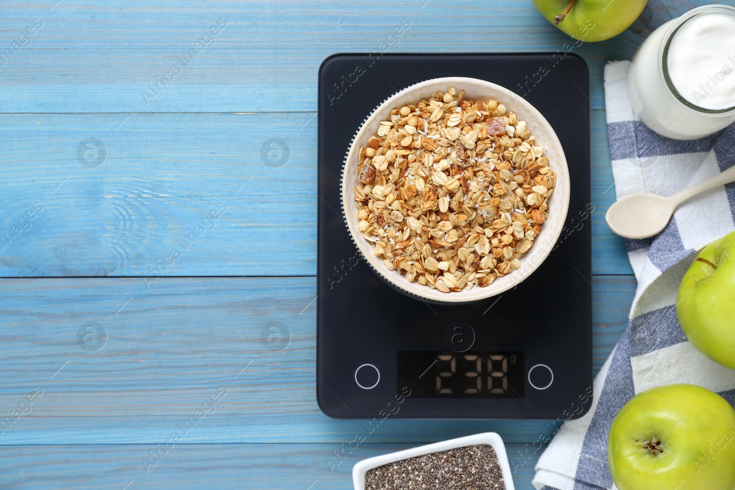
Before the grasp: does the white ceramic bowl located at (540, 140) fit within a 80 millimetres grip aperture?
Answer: No
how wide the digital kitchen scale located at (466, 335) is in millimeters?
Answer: Approximately 161 millimetres.
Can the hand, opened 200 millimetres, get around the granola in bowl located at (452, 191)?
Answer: Yes
